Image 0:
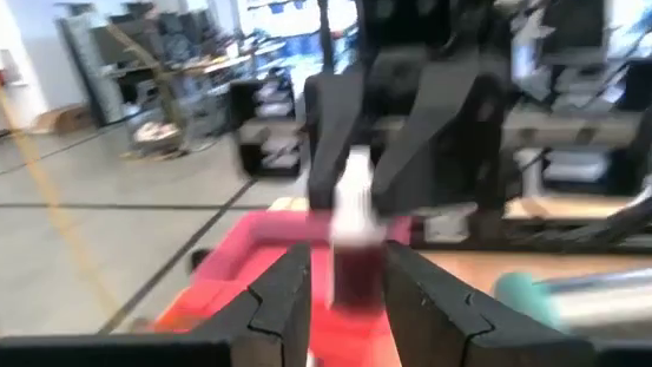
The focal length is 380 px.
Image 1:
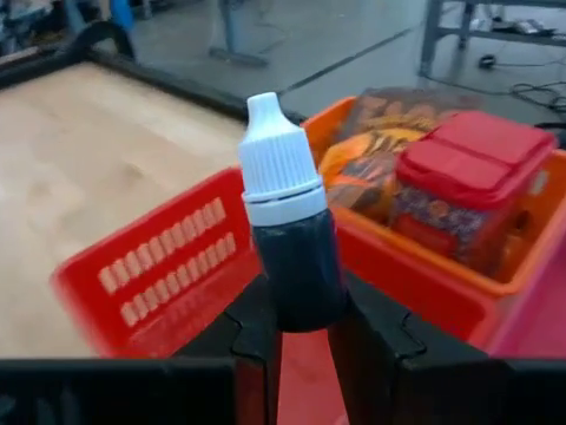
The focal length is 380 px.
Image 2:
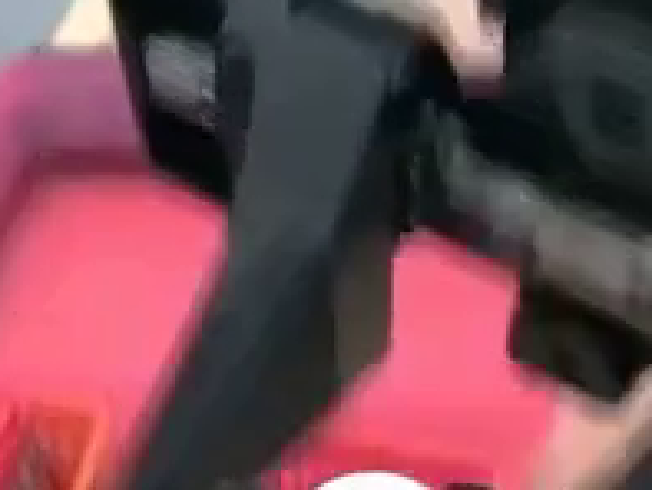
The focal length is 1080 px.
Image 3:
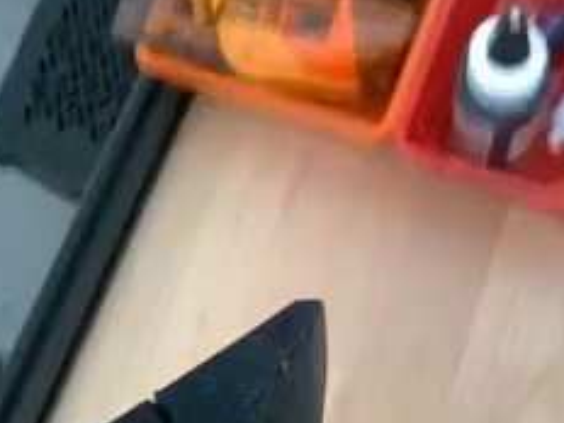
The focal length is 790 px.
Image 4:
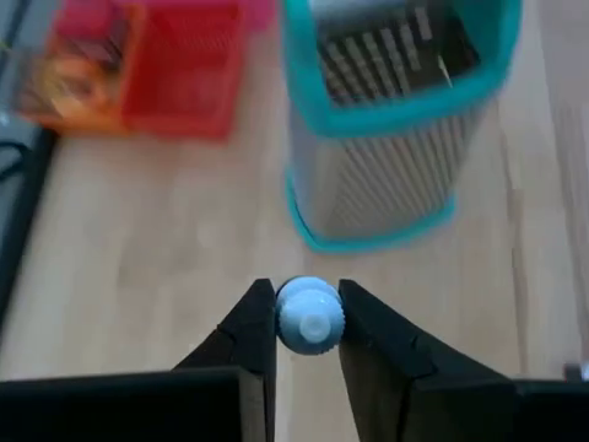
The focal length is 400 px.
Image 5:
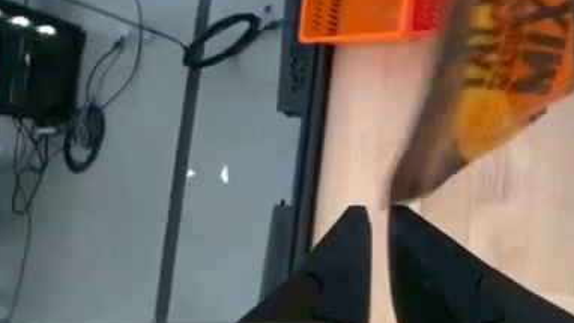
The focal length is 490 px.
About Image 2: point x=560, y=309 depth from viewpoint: 17 centimetres
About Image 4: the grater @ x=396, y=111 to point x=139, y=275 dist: 30 centimetres
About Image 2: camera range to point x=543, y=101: 16 centimetres
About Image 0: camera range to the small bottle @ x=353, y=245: 11 centimetres
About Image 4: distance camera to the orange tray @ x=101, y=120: 39 centimetres
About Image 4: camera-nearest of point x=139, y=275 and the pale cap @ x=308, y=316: the pale cap @ x=308, y=316
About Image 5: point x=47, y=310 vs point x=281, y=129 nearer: point x=281, y=129
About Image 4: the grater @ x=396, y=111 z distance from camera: 21 centimetres
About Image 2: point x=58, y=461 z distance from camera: 33 centimetres
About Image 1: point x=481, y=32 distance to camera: 235 centimetres
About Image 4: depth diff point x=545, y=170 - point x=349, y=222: 5 centimetres
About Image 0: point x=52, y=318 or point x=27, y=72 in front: point x=52, y=318
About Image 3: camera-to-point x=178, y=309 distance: 36 centimetres
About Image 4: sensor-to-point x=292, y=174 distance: 37 centimetres
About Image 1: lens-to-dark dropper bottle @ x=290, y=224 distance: 8 centimetres
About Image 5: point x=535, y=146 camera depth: 39 centimetres
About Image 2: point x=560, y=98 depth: 16 centimetres
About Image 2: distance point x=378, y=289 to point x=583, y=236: 3 centimetres
